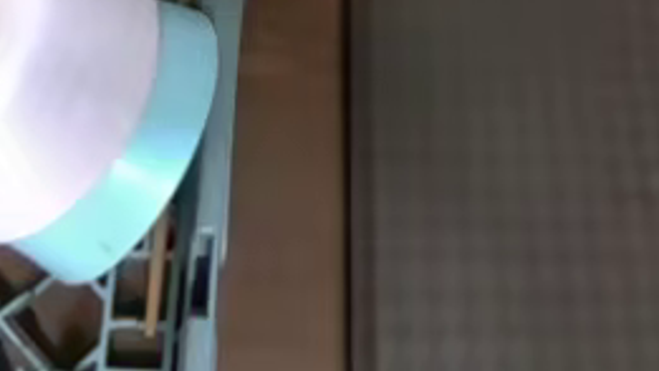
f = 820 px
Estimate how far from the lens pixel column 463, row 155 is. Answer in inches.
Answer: 17.0
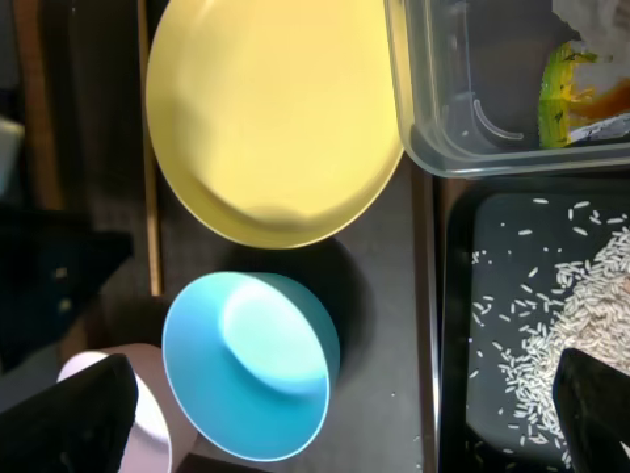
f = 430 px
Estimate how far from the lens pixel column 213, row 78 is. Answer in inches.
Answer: 11.5
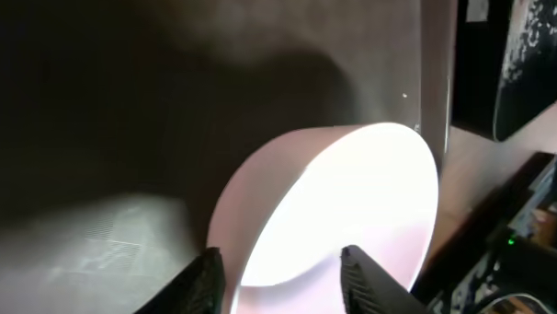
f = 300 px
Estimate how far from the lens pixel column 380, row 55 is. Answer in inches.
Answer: 6.5
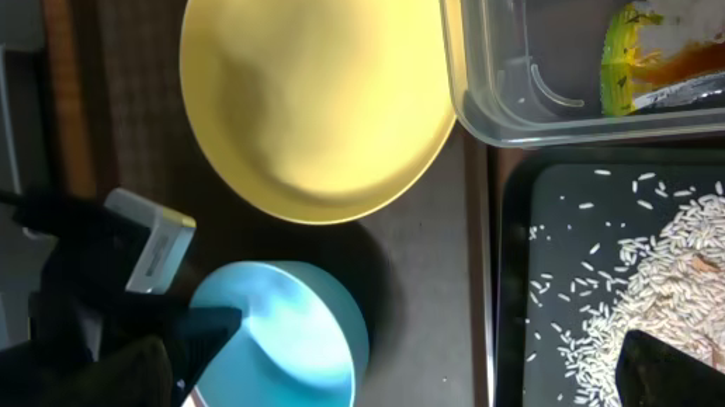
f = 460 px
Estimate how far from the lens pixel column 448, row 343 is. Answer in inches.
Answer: 10.4
